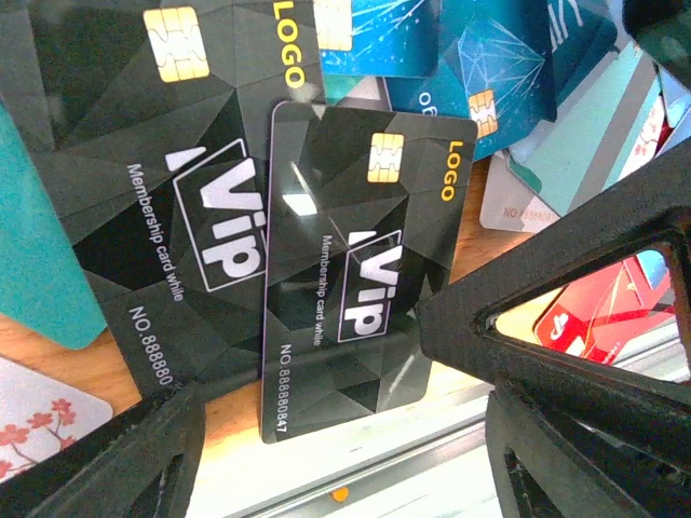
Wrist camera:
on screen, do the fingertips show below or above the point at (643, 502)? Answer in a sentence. In the picture, the fingertips are above the point at (643, 502).
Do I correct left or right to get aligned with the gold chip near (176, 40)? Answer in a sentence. From the hand's current position, the gold chip near (176, 40) is to the left.
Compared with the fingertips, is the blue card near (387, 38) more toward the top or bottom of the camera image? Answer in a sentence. The blue card near (387, 38) is nearer the top of the camera image than the fingertips.
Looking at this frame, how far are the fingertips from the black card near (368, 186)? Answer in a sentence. The straight-line distance between the gripper tips and the black card near (368, 186) is 50 mm.
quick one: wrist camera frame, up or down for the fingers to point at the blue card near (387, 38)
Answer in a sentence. Judging by the wrist camera, the tool tip reaches alignment with the blue card near (387, 38) by moving up.
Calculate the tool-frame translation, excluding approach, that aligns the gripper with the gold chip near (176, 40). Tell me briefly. It's 29 mm left and 74 mm up.
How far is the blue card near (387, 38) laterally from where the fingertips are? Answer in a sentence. I need to move sideways to line up with the blue card near (387, 38), and the move is 8 mm right.
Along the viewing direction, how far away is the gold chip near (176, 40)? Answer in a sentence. The depth at the gold chip near (176, 40) is 71 mm.
